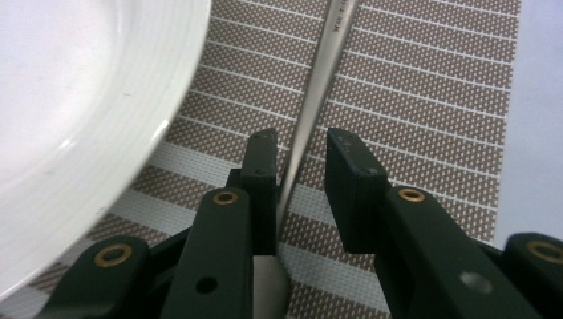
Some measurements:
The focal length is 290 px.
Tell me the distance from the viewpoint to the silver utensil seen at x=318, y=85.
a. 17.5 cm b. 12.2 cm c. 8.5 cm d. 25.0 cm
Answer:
b
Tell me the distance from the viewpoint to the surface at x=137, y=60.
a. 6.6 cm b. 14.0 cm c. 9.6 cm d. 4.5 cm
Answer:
c
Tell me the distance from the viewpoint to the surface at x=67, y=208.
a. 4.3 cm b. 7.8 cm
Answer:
b
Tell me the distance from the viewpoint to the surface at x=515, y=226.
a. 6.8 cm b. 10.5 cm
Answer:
b
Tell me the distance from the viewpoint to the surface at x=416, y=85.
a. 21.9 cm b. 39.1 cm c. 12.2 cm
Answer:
c
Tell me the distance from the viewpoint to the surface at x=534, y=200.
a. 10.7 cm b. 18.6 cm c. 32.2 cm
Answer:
a
